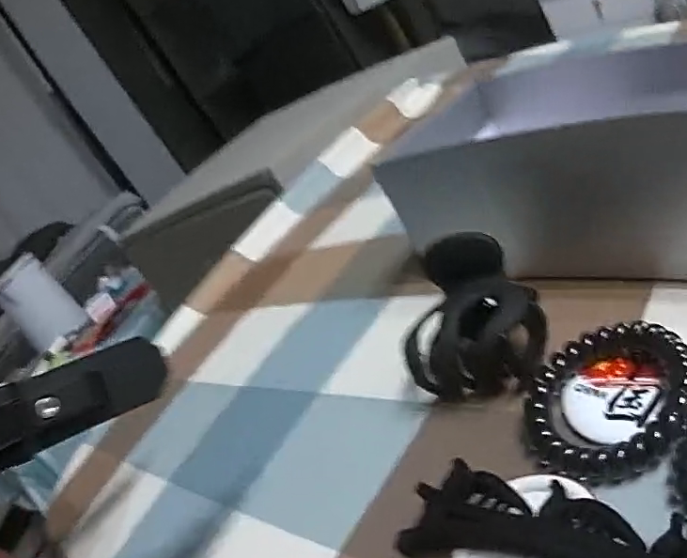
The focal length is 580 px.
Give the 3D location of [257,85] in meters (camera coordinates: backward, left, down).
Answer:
(-2.316, 0.366, -0.817)

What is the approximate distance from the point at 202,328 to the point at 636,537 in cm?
33.9

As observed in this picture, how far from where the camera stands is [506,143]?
0.643 ft

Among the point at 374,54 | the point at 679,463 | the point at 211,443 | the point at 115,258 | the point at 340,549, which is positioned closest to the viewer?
the point at 679,463

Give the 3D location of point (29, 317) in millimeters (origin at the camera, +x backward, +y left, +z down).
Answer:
(-1136, 684, 41)

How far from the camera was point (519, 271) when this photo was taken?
232 millimetres

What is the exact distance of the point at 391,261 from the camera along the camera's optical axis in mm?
316

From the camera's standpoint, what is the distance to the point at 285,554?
175 millimetres

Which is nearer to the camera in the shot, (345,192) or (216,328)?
(216,328)

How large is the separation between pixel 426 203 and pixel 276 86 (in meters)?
2.18

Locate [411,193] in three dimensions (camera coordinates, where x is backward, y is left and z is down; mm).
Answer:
(-242, -27, -36)

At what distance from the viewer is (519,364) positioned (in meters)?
0.18

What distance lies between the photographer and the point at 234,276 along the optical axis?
1.461 feet

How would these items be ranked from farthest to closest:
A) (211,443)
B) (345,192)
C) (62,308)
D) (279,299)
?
(62,308)
(345,192)
(279,299)
(211,443)

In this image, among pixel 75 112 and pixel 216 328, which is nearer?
pixel 216 328

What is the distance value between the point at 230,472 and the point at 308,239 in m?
0.22

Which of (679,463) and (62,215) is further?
(62,215)

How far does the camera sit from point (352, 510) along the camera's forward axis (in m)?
0.18

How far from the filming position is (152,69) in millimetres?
2586

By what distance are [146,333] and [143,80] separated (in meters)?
2.20

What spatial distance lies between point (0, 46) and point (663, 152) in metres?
3.71

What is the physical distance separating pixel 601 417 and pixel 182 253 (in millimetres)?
632

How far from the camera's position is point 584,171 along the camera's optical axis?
0.18 m
